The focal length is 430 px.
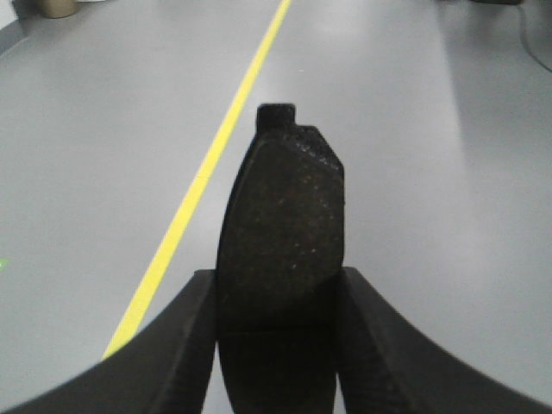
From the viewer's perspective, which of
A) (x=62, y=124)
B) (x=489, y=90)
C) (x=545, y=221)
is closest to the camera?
(x=545, y=221)

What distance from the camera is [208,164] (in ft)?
5.70

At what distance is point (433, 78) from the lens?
2222 mm

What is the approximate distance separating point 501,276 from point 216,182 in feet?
3.39

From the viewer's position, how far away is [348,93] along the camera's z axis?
6.968ft

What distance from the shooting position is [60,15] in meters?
2.86

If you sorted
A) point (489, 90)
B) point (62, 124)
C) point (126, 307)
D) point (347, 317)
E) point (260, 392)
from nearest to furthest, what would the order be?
point (347, 317)
point (260, 392)
point (126, 307)
point (62, 124)
point (489, 90)

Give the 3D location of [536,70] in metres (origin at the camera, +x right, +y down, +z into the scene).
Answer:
(1.379, -0.654, 2.268)

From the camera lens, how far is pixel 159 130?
191.1cm

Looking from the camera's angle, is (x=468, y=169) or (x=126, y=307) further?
(x=468, y=169)

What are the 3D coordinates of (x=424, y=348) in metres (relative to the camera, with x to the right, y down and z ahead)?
(0.029, 0.030, 0.083)

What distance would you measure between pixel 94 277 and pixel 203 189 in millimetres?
497

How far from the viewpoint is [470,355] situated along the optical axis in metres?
1.14

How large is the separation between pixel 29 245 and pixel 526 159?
1889 mm

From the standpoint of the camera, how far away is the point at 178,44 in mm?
2554

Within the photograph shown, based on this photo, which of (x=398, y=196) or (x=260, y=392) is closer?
(x=260, y=392)

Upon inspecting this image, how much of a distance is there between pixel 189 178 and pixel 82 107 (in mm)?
789

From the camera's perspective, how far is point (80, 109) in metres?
2.05

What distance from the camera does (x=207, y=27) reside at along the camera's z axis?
2.74 metres

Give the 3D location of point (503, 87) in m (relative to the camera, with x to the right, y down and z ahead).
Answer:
(1.142, -0.533, 2.150)

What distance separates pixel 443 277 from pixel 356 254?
27.2 centimetres

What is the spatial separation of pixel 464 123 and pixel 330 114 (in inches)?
23.55

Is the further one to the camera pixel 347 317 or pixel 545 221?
pixel 545 221
